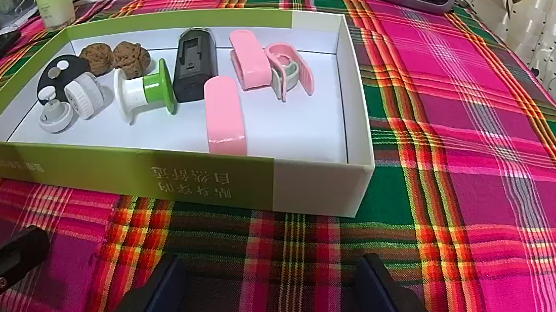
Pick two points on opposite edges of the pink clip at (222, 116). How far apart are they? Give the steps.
Physical span ≈ 1.7 cm
Edges: (205, 118), (242, 114)
Span in the image = √((242 - 205)² + (118 - 114)²) = 37 px
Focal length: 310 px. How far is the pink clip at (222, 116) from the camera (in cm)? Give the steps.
Distance from the camera = focal length × physical span / span in the image = 310 × 1.7 / 37 = 14.2 cm
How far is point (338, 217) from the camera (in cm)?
13.7
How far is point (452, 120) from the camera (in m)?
0.18
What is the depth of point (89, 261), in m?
0.12
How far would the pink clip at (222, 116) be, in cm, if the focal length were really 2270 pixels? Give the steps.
Distance from the camera = focal length × physical span / span in the image = 2270 × 1.7 / 37 = 104.3 cm
